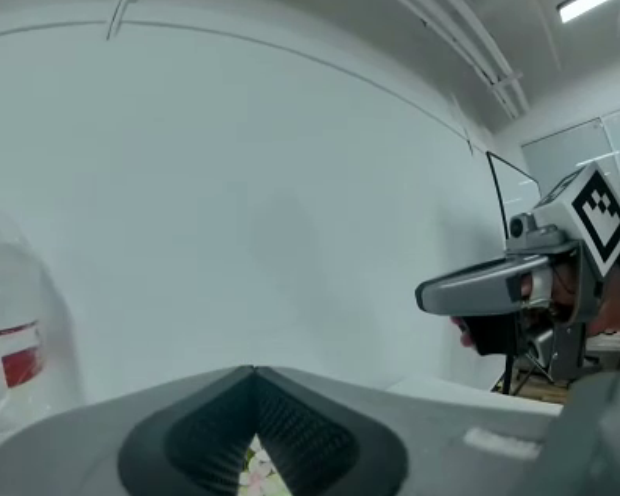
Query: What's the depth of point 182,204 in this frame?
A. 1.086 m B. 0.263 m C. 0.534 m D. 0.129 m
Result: C
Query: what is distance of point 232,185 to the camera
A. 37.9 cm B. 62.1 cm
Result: B
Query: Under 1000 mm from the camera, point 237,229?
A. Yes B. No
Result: A
